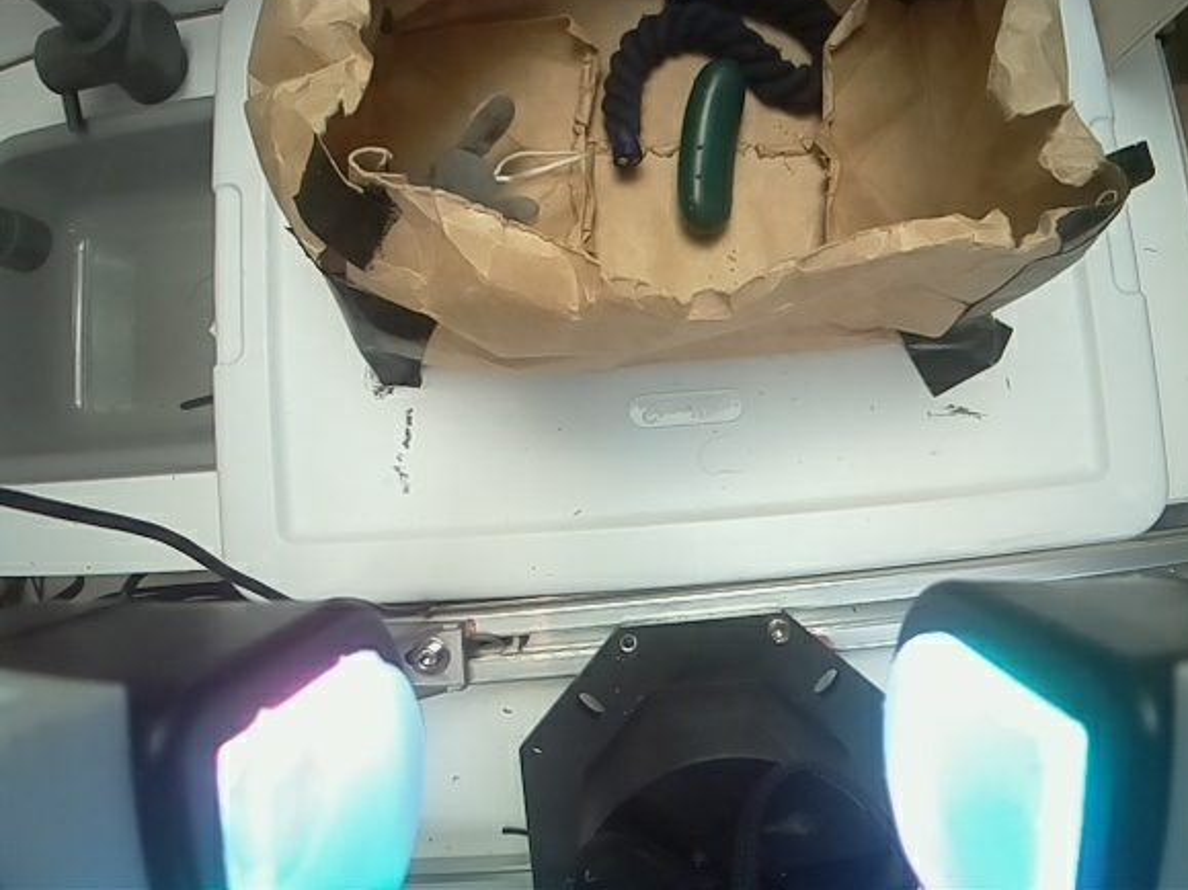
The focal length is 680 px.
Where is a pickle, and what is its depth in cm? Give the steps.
Position in the image: (710, 144)
Edge pixels: (698, 238), (719, 61)
Size in pixels = √((719 - 698)² + (238 - 61)²) = 178 px
Physical size ≈ 7.5 cm
Depth = focal length · physical size / size in pixels = 680 · 7.5 / 178 = 28.7 cm
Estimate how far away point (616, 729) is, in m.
0.261
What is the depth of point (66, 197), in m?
0.326
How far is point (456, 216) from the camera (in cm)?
16.7
